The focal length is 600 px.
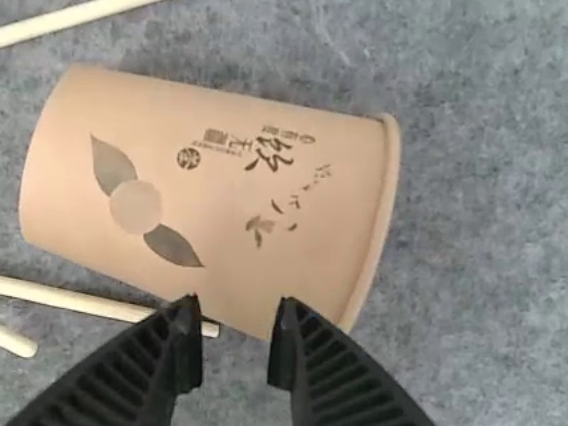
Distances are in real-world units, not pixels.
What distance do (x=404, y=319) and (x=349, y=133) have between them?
0.306 ft

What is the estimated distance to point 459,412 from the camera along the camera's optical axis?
0.227m

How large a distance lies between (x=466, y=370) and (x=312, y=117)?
12.3 cm

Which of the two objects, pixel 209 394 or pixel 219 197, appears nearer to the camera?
pixel 219 197

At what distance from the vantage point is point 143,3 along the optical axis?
19.3 centimetres

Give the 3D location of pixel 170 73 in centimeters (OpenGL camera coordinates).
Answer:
(-3.8, 4.6, -19.7)

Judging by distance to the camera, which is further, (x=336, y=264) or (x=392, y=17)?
(x=392, y=17)

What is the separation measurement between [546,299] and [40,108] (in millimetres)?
192

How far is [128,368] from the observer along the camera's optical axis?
0.107m

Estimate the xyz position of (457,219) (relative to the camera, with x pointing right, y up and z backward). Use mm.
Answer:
(62, -2, -224)

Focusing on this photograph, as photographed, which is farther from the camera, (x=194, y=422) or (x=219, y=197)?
(x=194, y=422)

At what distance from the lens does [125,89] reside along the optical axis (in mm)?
161

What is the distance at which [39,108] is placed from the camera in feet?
0.614

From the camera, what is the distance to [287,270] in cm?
14.7

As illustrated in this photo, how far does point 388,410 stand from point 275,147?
72 millimetres

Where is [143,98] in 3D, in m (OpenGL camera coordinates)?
(-0.037, 0.031, -0.158)

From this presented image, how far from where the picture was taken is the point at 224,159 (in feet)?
0.487

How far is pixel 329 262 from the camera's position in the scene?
0.145 meters

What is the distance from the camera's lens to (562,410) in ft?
0.778

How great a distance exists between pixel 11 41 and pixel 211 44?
0.063 metres

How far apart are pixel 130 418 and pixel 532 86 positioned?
19.2 centimetres
